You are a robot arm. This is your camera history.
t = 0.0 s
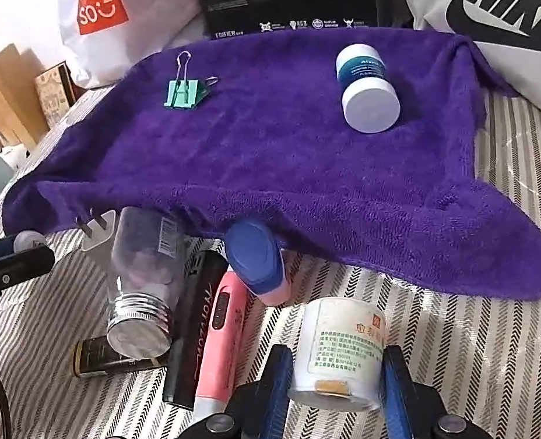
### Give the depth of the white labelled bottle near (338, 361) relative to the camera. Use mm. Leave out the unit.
93

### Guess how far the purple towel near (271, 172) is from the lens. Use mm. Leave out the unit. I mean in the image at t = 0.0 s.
225

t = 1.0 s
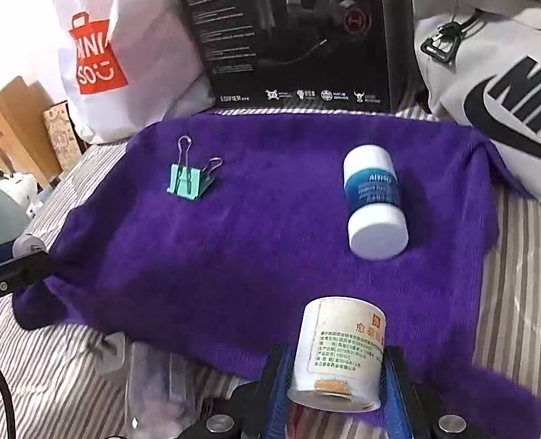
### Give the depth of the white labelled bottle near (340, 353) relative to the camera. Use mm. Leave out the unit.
96

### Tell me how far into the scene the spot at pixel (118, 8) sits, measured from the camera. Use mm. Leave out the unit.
302

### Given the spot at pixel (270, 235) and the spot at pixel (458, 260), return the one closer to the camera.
spot at pixel (458, 260)

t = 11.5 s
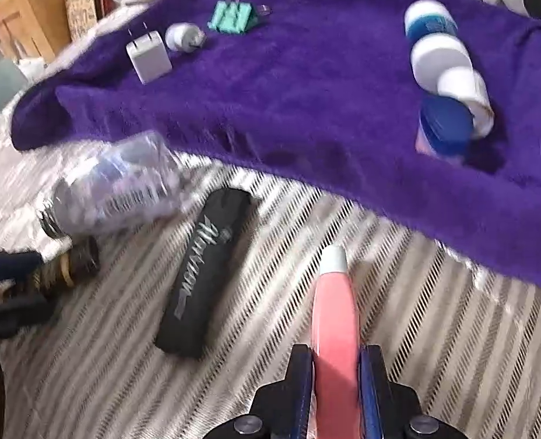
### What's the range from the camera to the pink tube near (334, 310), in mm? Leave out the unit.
119

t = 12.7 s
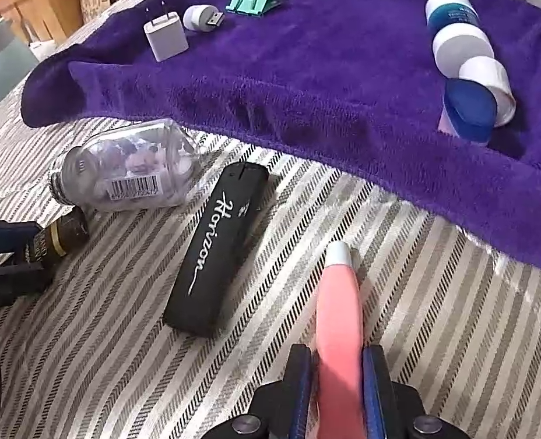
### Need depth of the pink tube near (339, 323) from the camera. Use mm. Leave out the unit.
116

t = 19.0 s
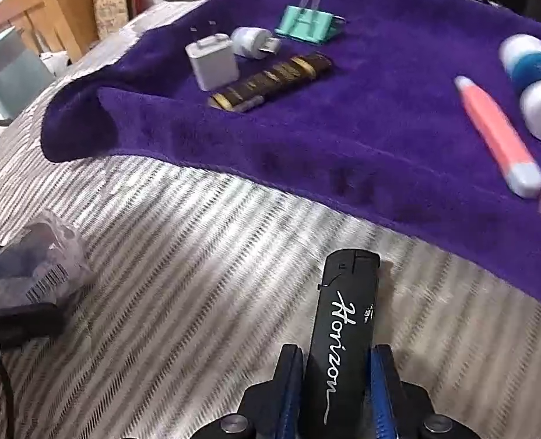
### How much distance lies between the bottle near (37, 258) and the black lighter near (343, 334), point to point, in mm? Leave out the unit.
139

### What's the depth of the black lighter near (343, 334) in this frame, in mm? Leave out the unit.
114

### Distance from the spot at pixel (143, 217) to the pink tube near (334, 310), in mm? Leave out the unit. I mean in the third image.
109

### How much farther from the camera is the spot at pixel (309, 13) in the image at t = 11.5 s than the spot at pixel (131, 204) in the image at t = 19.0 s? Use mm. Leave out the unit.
86

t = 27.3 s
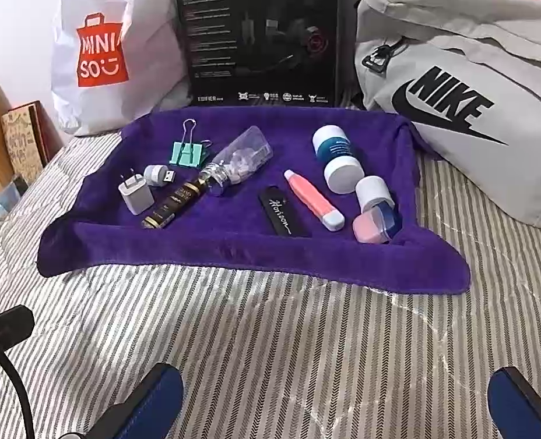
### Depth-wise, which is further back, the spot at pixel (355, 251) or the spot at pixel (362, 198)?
spot at pixel (362, 198)

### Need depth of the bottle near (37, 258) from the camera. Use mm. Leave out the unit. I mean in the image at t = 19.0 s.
141

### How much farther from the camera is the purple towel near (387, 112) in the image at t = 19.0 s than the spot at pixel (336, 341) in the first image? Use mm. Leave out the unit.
88

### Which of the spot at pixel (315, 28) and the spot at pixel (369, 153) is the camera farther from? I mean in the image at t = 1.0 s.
spot at pixel (315, 28)

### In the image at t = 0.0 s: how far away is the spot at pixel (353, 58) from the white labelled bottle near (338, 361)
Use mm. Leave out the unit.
211

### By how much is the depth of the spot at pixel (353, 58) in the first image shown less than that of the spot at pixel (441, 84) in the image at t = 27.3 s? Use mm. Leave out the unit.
82

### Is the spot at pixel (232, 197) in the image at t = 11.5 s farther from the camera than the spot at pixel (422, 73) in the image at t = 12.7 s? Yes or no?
No

